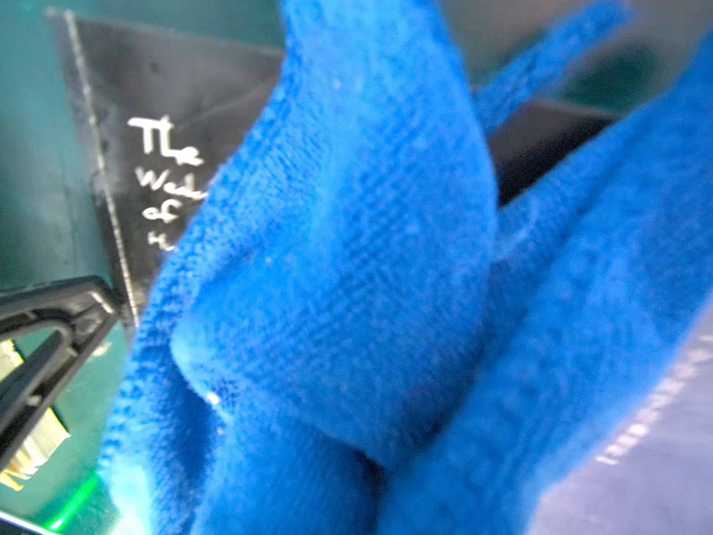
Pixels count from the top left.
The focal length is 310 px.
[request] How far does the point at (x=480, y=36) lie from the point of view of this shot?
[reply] roughly 0.063 m
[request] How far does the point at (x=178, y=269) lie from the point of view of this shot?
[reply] roughly 0.073 m
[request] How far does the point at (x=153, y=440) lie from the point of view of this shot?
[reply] roughly 0.078 m
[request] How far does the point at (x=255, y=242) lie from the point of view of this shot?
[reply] roughly 0.070 m
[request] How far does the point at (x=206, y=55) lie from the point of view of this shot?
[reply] roughly 0.067 m
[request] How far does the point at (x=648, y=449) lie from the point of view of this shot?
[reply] roughly 0.091 m
